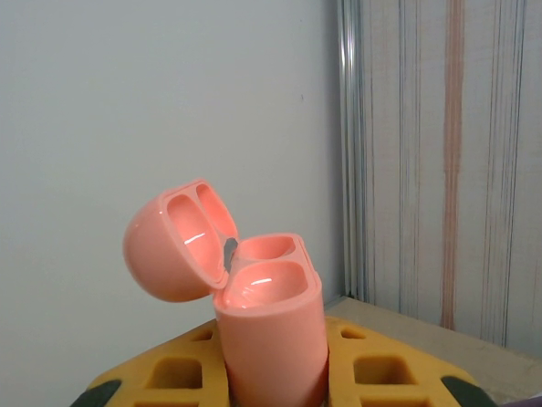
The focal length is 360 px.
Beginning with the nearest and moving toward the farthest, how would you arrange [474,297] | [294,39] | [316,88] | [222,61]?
[222,61] < [474,297] < [294,39] < [316,88]

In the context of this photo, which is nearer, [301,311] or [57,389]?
[301,311]

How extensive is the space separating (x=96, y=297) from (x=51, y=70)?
0.366 metres

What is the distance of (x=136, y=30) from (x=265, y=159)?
1.189 feet

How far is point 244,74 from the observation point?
2.478 feet

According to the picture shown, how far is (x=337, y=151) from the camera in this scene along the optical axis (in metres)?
1.000

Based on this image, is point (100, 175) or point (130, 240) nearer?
point (130, 240)

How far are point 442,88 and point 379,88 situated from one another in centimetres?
15.3

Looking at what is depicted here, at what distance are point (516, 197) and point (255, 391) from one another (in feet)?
2.609

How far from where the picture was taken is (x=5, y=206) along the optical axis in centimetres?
50.7

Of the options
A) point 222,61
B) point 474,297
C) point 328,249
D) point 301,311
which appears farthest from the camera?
point 328,249

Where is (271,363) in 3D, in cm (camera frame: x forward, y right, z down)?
(6.1, 0.0, 2.8)

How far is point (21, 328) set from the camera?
1.756 feet

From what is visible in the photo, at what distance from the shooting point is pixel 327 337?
0.250ft

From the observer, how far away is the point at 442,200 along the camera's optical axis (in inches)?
31.40

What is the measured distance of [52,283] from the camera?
21.91 inches

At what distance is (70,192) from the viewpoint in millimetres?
559

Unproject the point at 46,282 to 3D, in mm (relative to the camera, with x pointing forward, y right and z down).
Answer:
(551, -350, 123)

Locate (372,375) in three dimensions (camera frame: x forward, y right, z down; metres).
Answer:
(0.070, 0.020, 0.034)

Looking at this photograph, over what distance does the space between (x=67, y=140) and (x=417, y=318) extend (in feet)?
2.789

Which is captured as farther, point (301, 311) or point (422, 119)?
point (422, 119)

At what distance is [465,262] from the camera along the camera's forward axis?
2.551 ft

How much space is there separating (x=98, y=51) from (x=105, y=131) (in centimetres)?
12.5
